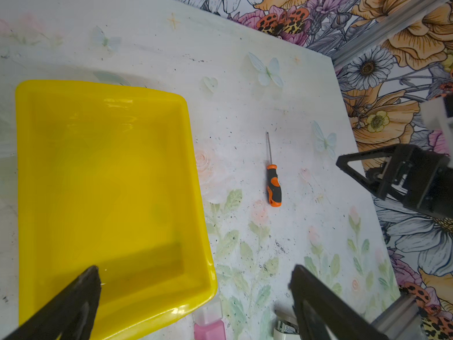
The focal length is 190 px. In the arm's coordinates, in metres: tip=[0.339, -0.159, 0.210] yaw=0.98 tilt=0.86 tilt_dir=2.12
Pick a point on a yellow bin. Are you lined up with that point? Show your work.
Yellow bin: pixel (110, 198)
Going straight down, the gripper lands at: (133, 249)
Gap right in the picture ~ -0.035 m
Gap up in the picture ~ 0.062 m
Picture right, in the arm's axes = (cos(yaw), sin(yaw)) = (cos(0.98), sin(0.98)) = (0.557, 0.830)
Picture up, in the arm's axes = (-sin(yaw), cos(yaw)) = (-0.830, 0.557)
Move = gap right * picture right + gap up * picture up = -0.035 * (0.557, 0.830) + 0.062 * (-0.830, 0.557) = (-0.071, 0.005) m
Goal = tip + move = (0.339, -0.159) + (-0.071, 0.005) = (0.268, -0.154) m
Distance to move = sqrt((-0.071)**2 + 0.005**2) = 0.071 m
Lined up (within 0.02 m)? 0.071 >= 0.02, so no
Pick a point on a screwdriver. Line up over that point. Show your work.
Screwdriver: pixel (274, 187)
Going straight down, the gripper lands at: (133, 249)
Gap right in the picture ~ 0.255 m
Gap up in the picture ~ 0.096 m
Picture right, in the arm's axes = (cos(yaw), sin(yaw)) = (cos(0.98), sin(0.98)) = (0.557, 0.830)
Picture up, in the arm's axes = (-sin(yaw), cos(yaw)) = (-0.830, 0.557)
Move = gap right * picture right + gap up * picture up = 0.255 * (0.557, 0.830) + 0.096 * (-0.830, 0.557) = (0.062, 0.265) m
Goal = tip + move = (0.339, -0.159) + (0.062, 0.265) = (0.401, 0.106) m
Distance to move = sqrt(0.062**2 + 0.265**2) = 0.272 m
Lined up already (within 0.02 m)? 0.272 >= 0.02, so no
